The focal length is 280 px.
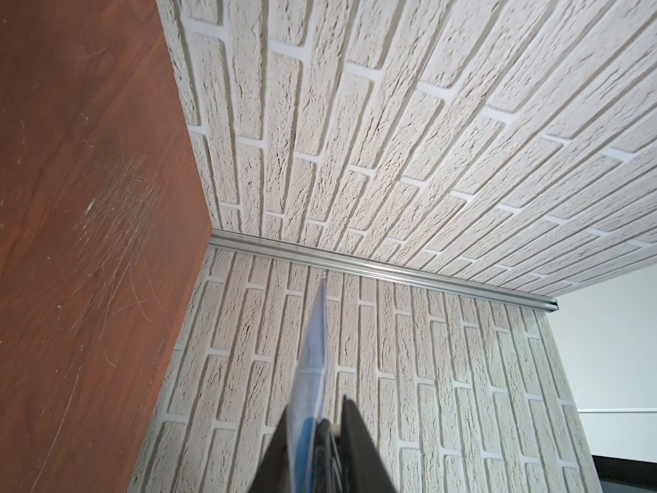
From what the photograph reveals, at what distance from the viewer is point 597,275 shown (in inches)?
26.37

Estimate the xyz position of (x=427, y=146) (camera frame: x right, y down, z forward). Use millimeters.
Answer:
(149, -141, 426)

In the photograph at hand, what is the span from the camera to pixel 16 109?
168 mm

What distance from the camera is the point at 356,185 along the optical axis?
0.50m

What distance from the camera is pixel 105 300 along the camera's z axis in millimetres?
283

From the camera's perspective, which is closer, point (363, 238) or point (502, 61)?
point (502, 61)

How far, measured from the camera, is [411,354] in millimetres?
654

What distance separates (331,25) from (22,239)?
33.1 centimetres

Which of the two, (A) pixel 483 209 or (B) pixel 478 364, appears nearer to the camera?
(A) pixel 483 209

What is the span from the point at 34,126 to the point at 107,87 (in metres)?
0.08

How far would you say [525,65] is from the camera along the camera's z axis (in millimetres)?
326

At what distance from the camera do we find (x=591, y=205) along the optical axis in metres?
0.49

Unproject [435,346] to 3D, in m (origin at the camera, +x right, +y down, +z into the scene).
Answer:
(0.261, 0.231, 0.677)

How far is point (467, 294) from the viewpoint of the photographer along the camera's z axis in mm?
762

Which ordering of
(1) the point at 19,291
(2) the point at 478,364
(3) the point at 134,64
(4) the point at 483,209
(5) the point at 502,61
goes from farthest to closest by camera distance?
(2) the point at 478,364, (4) the point at 483,209, (5) the point at 502,61, (3) the point at 134,64, (1) the point at 19,291

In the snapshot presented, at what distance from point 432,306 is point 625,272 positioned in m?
0.43

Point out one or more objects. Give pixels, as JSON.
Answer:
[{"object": "credit card", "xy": [315, 362]}]

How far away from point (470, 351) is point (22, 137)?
2.685 feet
